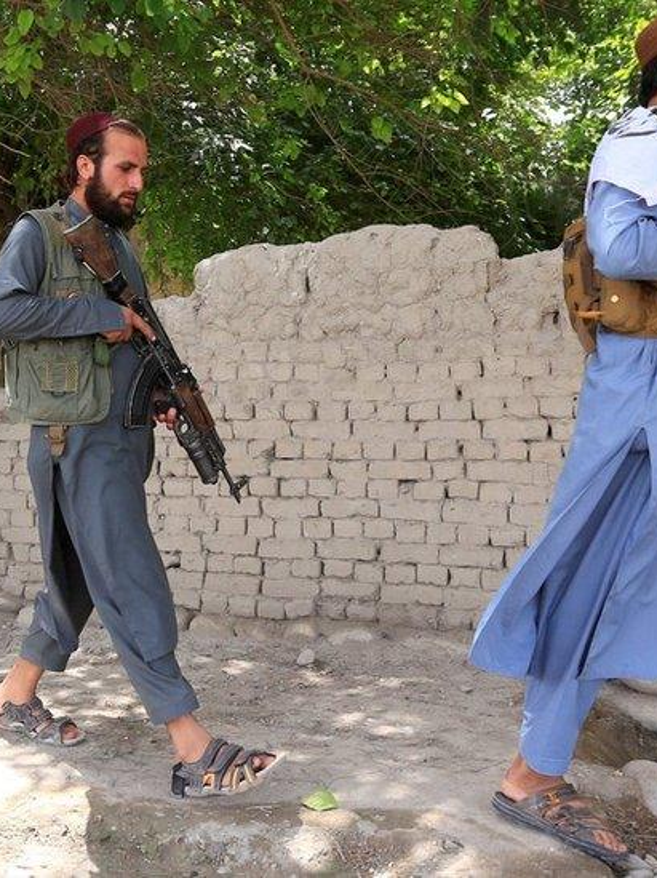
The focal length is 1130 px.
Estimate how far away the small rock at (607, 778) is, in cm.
295.3
